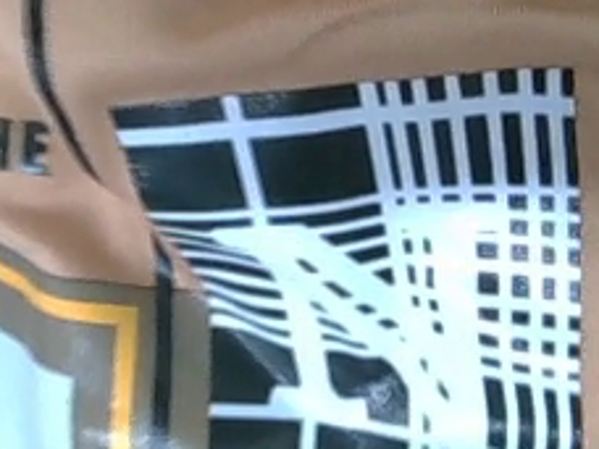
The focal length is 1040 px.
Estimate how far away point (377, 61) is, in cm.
12.2
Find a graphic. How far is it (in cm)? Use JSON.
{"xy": [379, 235], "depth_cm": 13.3}
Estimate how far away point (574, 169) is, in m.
0.12
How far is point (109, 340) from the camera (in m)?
0.16
